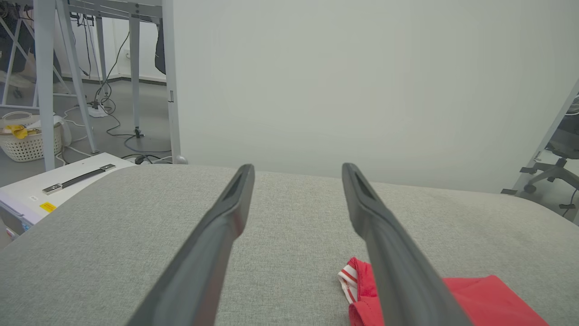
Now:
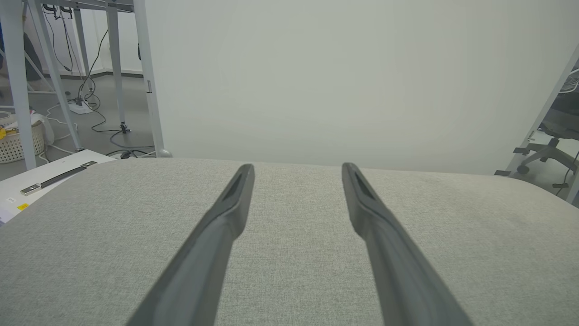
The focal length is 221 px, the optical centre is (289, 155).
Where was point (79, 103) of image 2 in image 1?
[95, 107]
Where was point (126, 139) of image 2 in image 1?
[139, 144]
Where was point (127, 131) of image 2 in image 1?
[141, 136]
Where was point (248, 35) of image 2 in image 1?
[268, 53]
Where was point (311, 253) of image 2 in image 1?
[328, 260]
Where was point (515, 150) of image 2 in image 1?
[522, 170]
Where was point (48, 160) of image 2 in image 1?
[65, 161]
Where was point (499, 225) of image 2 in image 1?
[505, 242]
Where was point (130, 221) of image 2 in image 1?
[160, 223]
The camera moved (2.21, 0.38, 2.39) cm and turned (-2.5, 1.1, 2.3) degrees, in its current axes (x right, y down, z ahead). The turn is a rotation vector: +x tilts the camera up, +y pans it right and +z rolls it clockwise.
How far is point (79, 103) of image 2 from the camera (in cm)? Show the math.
In image 1: (95, 107)
Lens distortion: too large to triangulate
Depth by eye ≈ 149.3 cm
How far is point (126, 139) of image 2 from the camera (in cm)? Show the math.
In image 1: (139, 144)
Lens distortion: small
Corrected for the turn = (139, 144) rotated by (2.5, -1.1, -2.3) degrees = (132, 140)
Parallax in x = 132 − 126 = 6 px, too small to triangulate
Depth by eye ≈ 119.2 cm
